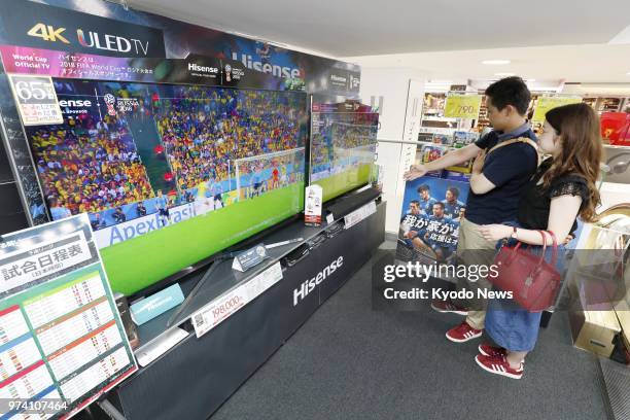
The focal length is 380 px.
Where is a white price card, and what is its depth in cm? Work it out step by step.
Pixel: (234, 301)
Edge pixels: (195, 327), (281, 268)
Size in the image = sqrt((281 - 195)**2 + (327 - 268)**2) = 104 px
Actual size ~ 46.9 cm
Depth = focal length * actual size / size in the image = 380 * 46.9 / 104 = 171.4 cm
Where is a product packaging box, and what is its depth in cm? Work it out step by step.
Pixel: (594, 330)
Edge pixels: (569, 314), (614, 344)
Size in the image = sqrt((614 - 569)**2 + (344 - 314)**2) = 54 px
Actual size ~ 32.6 cm
Depth = focal length * actual size / size in the image = 380 * 32.6 / 54 = 229.4 cm
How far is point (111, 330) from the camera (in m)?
1.24
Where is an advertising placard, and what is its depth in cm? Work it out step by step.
Pixel: (431, 219)
Edge pixels: (419, 260), (443, 179)
Size in the image = sqrt((443 - 419)**2 + (260 - 179)**2) = 84 px
Actual size ~ 63.7 cm
Depth = focal length * actual size / size in the image = 380 * 63.7 / 84 = 288.2 cm
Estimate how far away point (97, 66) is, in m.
1.29
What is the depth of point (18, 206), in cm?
118.4
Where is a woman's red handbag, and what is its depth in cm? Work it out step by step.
Pixel: (527, 275)
Edge pixels: (499, 249), (554, 299)
Size in the image = sqrt((554 - 499)**2 + (299 - 249)**2) = 74 px
Actual size ~ 33.6 cm
Depth = focal length * actual size / size in the image = 380 * 33.6 / 74 = 172.5 cm
